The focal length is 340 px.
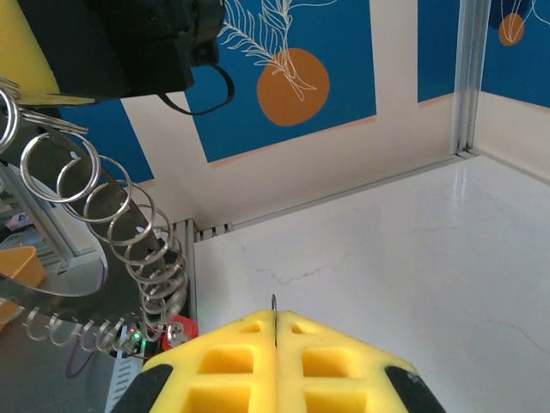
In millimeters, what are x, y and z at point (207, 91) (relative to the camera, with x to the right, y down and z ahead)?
(-133, -232, 681)

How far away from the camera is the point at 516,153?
0.75 metres

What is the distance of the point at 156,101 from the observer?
0.67 meters

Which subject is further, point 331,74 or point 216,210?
point 216,210

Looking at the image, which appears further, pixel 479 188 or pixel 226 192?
pixel 226 192

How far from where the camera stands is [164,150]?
72.2cm

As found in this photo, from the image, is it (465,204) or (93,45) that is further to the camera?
(465,204)

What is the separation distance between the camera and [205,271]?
643 millimetres

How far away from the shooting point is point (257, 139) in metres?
0.76

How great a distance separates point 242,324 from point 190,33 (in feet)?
0.47

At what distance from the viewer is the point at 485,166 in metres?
0.76

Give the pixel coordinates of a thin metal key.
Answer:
(274, 305)

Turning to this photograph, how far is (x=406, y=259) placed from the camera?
563mm

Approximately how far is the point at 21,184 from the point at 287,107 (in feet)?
1.88

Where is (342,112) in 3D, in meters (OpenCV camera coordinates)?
(0.160, -0.218, 0.780)

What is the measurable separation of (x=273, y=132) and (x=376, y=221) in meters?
0.30

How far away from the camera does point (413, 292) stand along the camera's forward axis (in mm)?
504

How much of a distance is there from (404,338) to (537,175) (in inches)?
20.08
